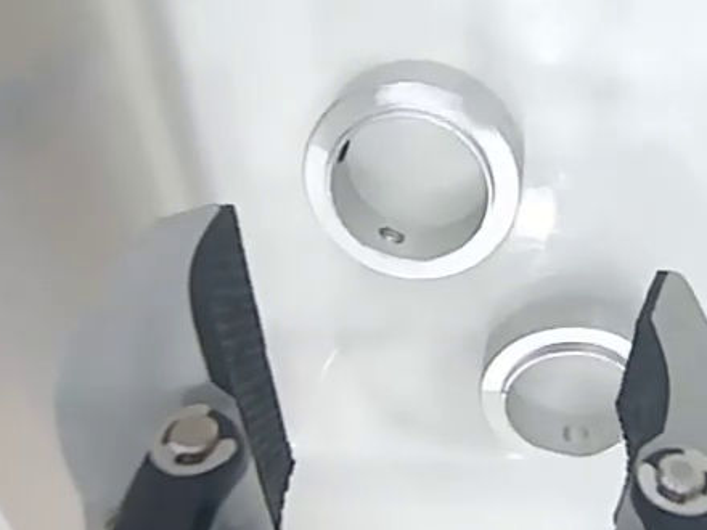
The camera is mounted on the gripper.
[request] Need depth of the round metal flange located at (416, 153) from the camera. (in centimetres) Roughly is fine.
[reply] 18 cm
[request] Looking at the picture, what's the actual width of the round metal flange located at (416, 153) (centimetres)? Roughly is fine.
[reply] 5 cm
